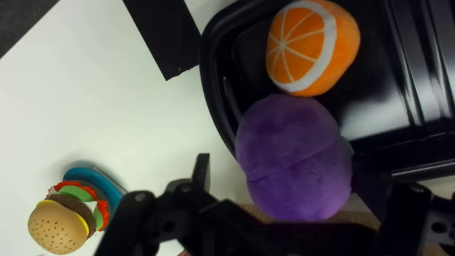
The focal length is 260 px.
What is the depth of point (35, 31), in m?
0.254
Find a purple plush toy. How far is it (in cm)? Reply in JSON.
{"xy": [293, 156], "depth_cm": 14.6}
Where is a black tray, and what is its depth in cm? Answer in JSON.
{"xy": [209, 76], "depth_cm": 18.4}
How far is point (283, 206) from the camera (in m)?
0.157
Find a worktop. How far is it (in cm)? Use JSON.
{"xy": [117, 117], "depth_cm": 27.0}
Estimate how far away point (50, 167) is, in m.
0.341
